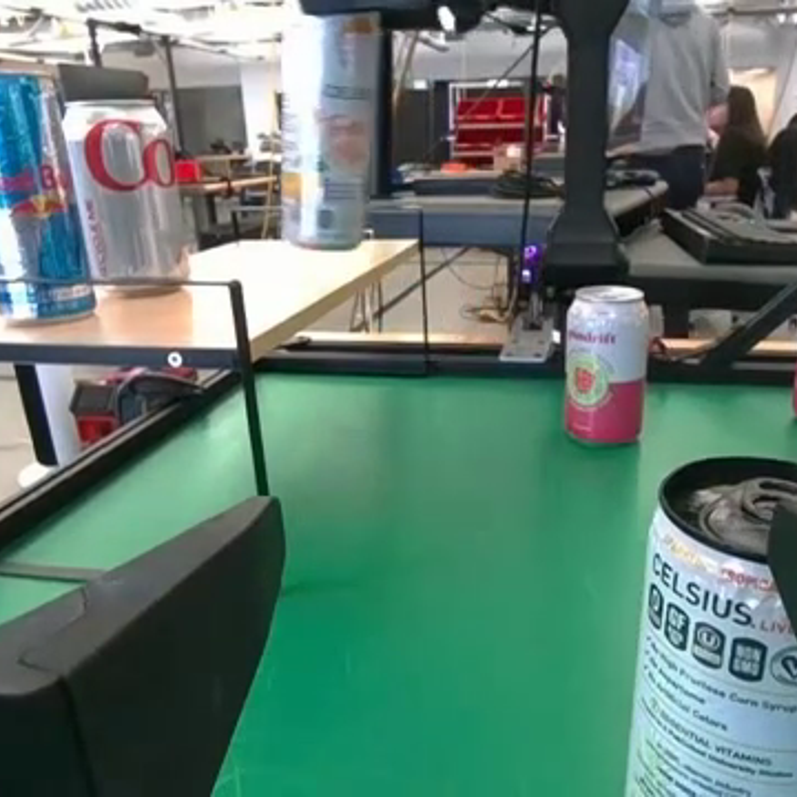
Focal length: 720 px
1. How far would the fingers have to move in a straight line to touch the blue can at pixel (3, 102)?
About 39.2 cm.
